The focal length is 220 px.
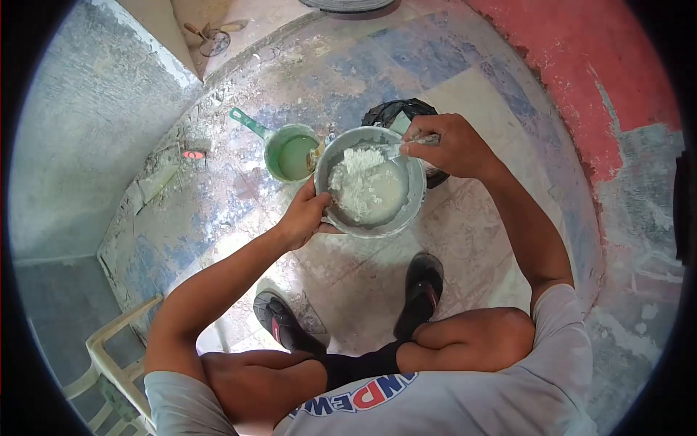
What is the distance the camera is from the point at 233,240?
1.954 ft

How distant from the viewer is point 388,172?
45.1 cm

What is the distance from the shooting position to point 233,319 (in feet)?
1.940

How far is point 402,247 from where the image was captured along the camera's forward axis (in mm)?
602

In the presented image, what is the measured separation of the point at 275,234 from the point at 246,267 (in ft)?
0.224

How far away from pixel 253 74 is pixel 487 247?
37.11 inches

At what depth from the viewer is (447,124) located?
26.3cm

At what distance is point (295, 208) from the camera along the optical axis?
0.351 meters

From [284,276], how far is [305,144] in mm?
367

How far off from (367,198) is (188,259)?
2.059ft

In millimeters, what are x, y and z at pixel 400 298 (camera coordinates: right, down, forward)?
(143, 259, 600)

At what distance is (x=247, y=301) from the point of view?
0.596 metres

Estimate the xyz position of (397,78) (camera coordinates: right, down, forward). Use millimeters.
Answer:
(146, -408, 603)

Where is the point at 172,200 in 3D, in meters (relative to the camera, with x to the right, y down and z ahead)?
(-0.612, -0.028, 0.584)

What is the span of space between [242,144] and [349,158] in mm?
434

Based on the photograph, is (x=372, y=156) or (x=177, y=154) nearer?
(x=372, y=156)

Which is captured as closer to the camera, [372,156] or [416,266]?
[372,156]

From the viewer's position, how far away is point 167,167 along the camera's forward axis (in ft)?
1.911

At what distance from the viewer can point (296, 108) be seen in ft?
1.962

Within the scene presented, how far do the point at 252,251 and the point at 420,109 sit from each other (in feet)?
1.533
